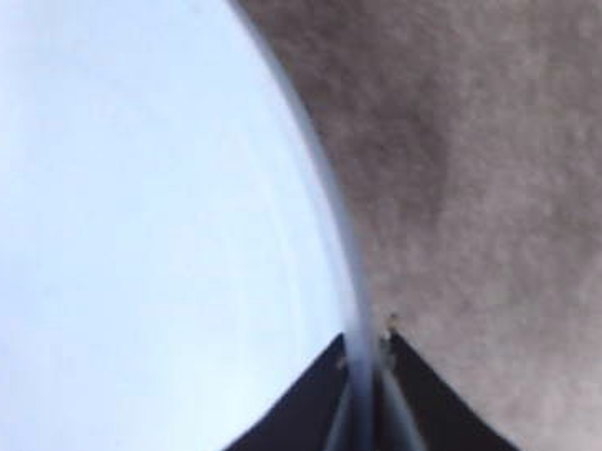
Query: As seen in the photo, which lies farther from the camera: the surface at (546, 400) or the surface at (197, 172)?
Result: the surface at (546, 400)
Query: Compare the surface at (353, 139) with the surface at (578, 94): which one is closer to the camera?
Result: the surface at (578, 94)
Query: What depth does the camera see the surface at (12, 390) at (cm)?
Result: 21.1 cm
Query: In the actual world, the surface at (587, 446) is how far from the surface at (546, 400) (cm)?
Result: 1.6 cm
